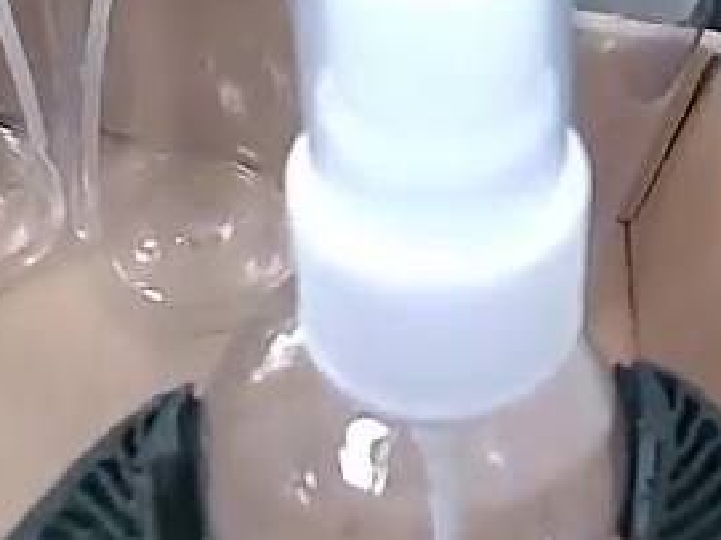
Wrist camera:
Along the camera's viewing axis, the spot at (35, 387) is 20.2 cm out.
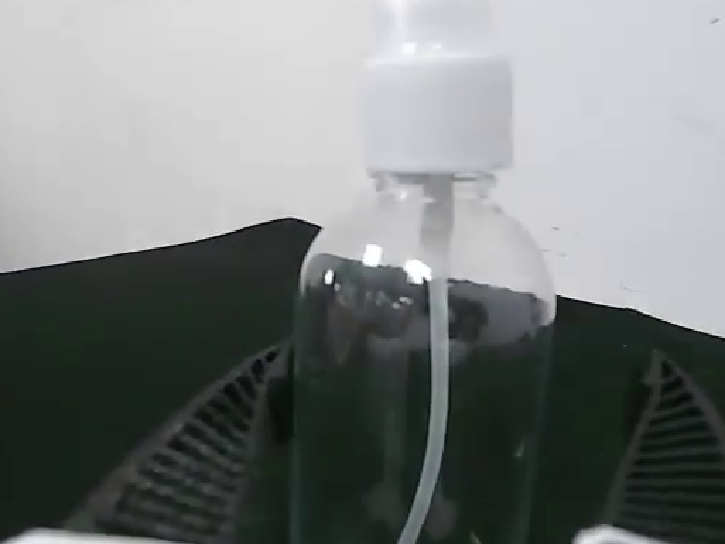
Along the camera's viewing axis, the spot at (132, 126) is 68.2 cm out.
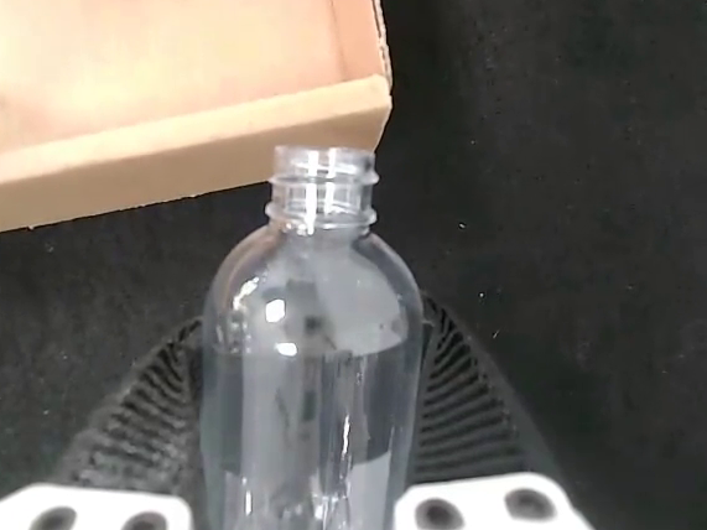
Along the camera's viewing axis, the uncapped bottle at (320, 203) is 10.5 cm out.
